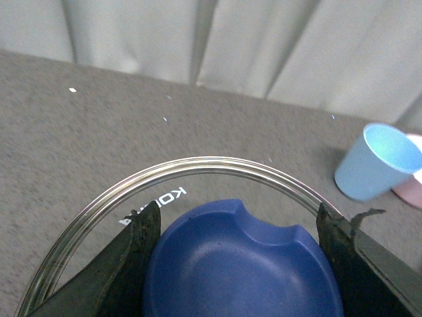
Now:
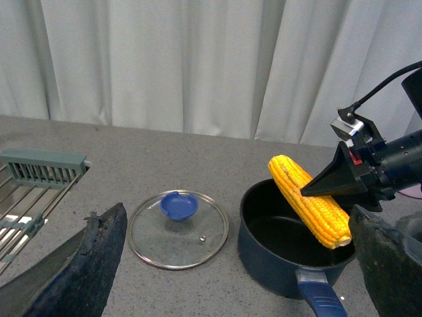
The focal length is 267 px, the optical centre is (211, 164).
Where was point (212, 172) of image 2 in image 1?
[104, 154]
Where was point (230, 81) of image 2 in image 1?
out of view
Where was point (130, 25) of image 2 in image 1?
out of view
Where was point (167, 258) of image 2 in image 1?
out of view
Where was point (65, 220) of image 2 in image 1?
out of view
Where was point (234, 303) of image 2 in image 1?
out of view
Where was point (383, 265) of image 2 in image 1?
on the gripper
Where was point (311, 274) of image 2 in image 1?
out of view
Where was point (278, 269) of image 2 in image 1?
out of view
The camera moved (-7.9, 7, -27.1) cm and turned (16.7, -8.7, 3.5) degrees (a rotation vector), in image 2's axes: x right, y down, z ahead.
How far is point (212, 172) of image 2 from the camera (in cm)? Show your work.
Same point in image 1: (104, 154)
Lens distortion: small
With the camera's turn undone = (104, 154) rotated by (-16.7, 8.7, -3.5) degrees = (148, 237)
Shift in y = 237 - 172 = 65 px
Pixels from centre = 237 - 164 = 73 px
Depth = (focal length * move down - pixels from centre * move ahead) / shift = (267 * 7 - 73 * (-27.1)) / 65 = (1869 - (-1978.3)) / 65 = 3847.3 / 65 = 59.2 cm
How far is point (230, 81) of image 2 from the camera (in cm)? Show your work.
Same point in image 1: out of view, so can't triangulate
Depth ≈ 64.9 cm
